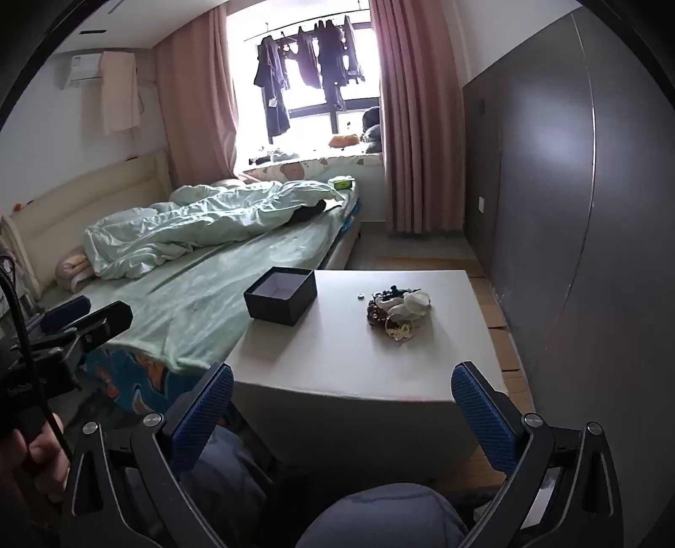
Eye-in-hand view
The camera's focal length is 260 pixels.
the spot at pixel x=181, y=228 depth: 92.5 centimetres.
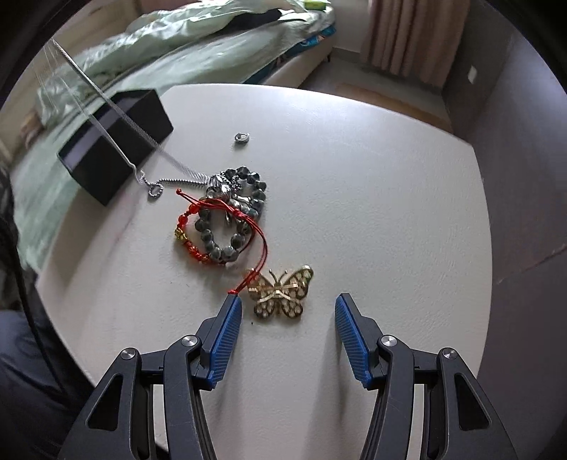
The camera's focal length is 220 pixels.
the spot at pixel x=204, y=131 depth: 19.1 centimetres.
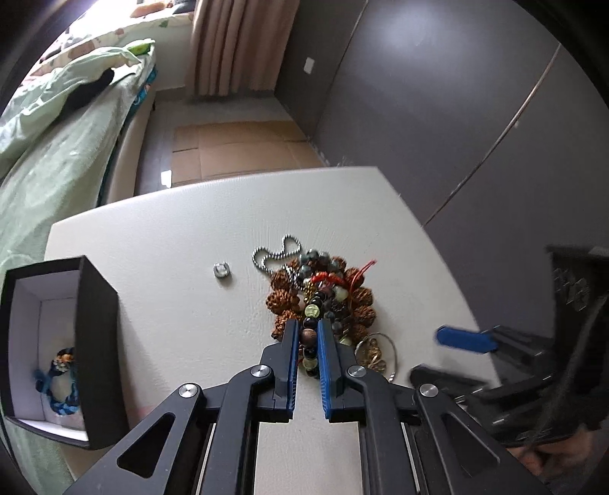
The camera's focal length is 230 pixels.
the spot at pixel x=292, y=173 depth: 25.8 centimetres.
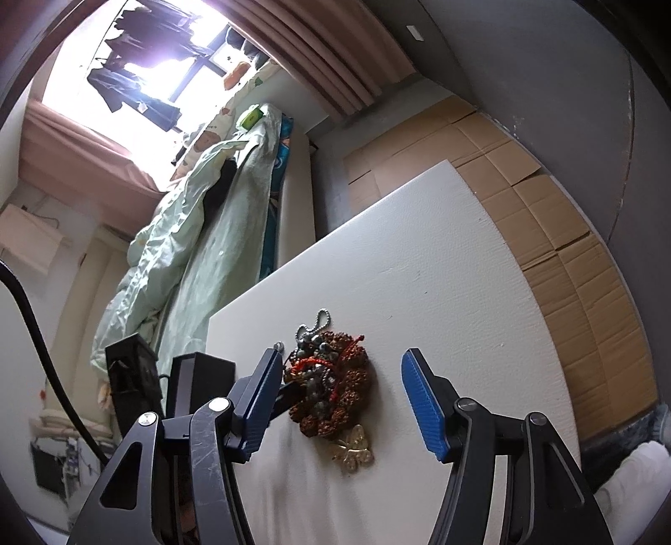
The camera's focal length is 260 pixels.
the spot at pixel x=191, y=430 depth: 6.0 centimetres.
